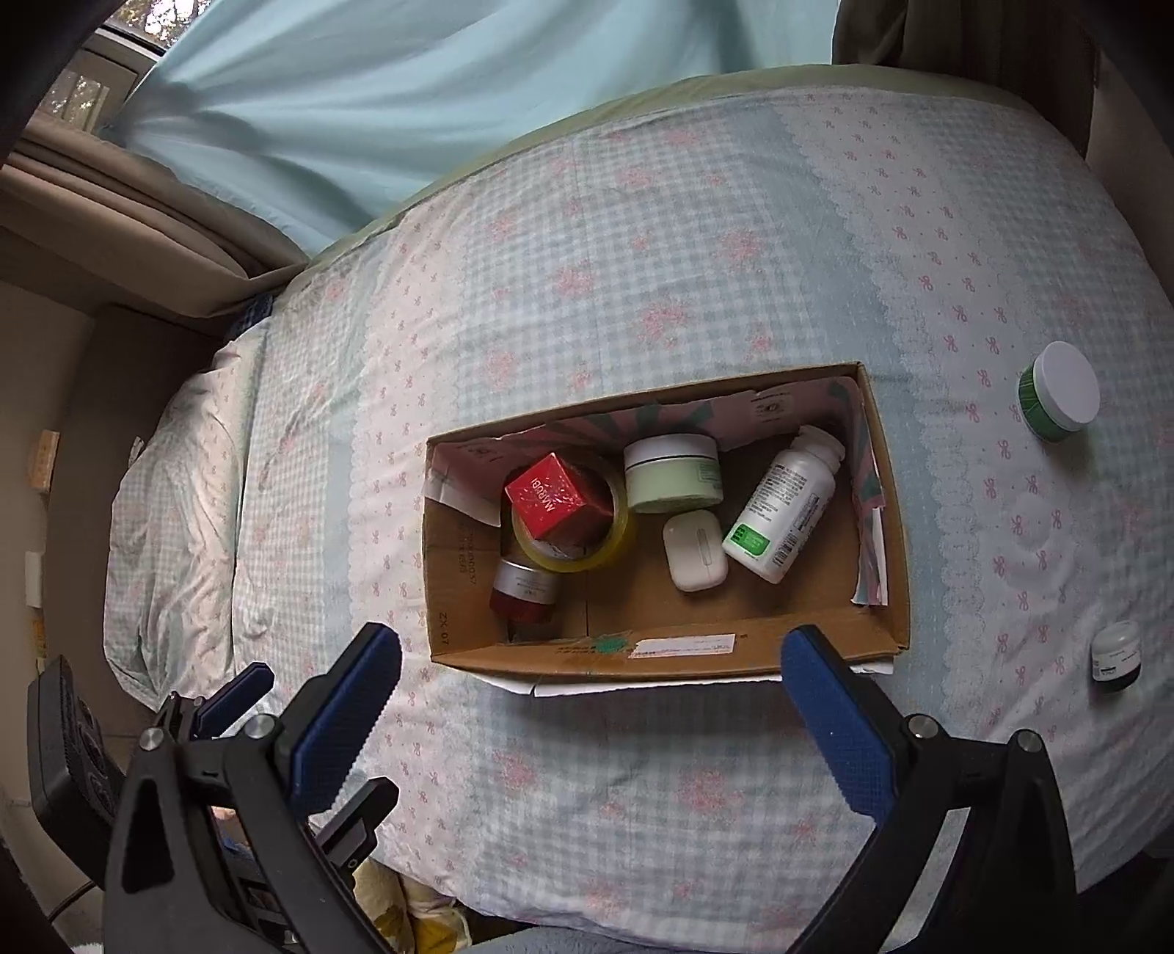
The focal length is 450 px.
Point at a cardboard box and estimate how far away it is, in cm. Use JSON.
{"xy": [613, 607], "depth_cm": 35.7}
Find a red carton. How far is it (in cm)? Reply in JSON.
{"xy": [564, 508], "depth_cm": 27.4}
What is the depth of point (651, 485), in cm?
29.6
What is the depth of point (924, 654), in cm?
25.3
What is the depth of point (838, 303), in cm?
31.0
